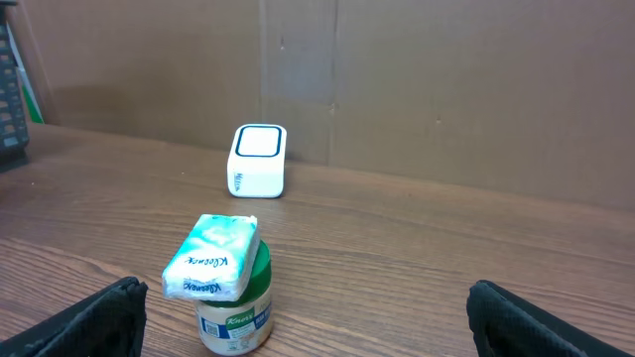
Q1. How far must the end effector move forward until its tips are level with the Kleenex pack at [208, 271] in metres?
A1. 0.094 m

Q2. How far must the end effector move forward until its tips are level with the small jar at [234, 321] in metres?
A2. 0.108 m

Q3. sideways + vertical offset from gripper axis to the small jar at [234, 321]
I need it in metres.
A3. Left 0.063 m, down 0.135 m

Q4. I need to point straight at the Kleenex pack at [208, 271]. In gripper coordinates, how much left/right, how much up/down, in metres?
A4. Left 0.070 m, down 0.073 m

